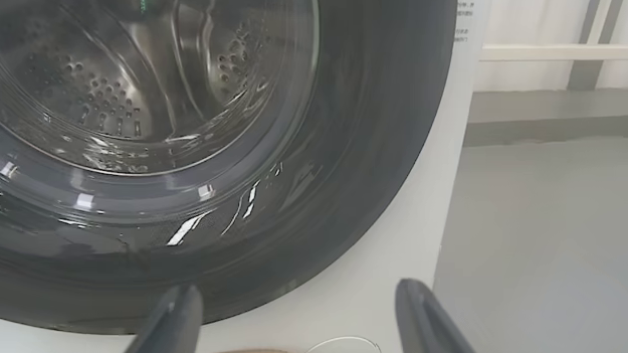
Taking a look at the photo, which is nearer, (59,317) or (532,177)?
(59,317)

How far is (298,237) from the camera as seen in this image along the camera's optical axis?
0.41 metres

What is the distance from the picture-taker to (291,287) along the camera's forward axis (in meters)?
0.43

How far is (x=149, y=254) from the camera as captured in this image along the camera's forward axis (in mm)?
404

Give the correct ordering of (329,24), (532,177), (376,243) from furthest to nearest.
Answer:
(532,177)
(376,243)
(329,24)

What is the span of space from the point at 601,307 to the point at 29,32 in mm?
856

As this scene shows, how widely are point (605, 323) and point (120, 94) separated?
765 millimetres

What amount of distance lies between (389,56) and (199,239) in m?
0.21

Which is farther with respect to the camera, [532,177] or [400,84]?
[532,177]

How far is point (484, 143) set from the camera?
137.5cm

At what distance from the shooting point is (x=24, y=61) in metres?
0.38

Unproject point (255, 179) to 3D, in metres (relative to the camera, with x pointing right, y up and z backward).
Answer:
(-0.051, -0.004, -0.431)

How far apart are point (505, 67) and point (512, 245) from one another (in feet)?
2.71

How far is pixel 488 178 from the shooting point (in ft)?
3.92

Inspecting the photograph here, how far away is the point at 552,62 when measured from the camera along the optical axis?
1.61 meters

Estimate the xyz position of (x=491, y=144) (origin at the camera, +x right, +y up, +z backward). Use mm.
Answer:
(489, 85, -1379)

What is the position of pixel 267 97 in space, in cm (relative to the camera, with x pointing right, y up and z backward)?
(-3.9, 6.5, -41.9)

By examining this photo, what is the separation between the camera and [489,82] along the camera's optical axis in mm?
1583

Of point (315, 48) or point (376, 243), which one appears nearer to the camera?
point (315, 48)

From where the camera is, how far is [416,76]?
14.23 inches

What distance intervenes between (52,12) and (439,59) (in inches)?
11.26

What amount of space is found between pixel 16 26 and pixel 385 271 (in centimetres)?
38.6

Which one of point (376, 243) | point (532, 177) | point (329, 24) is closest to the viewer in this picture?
point (329, 24)
